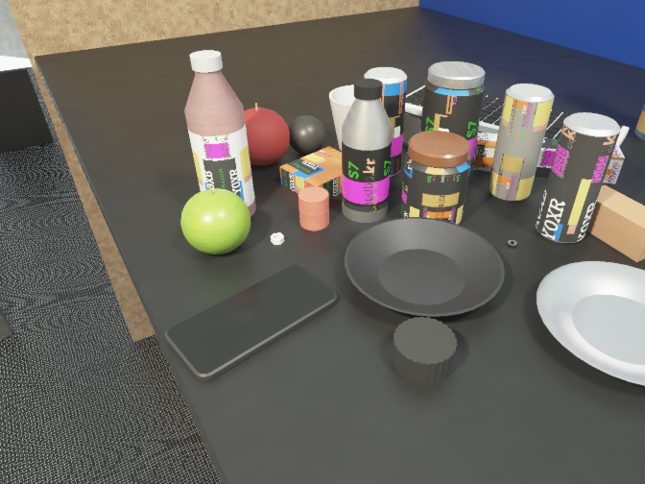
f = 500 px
What is the depth value of the jar at pixel (436,176)?
20.2 in
Distance from camera: which is greater, the can at pixel (519,141) or pixel (218,312)?
the can at pixel (519,141)
I'd like the distance from the camera to the bottle at pixel (218,131).
20.4 in
Any idea how far the can at pixel (519,141) is from pixel (572,277)?
6.9 in
Give an estimate of the distance between the jar at pixel (436,176) and the bottle at pixel (218,131).
9.1 in
If I drew a straight line from pixel (413,234) to pixel (218,312), how long would it be?
8.7 in
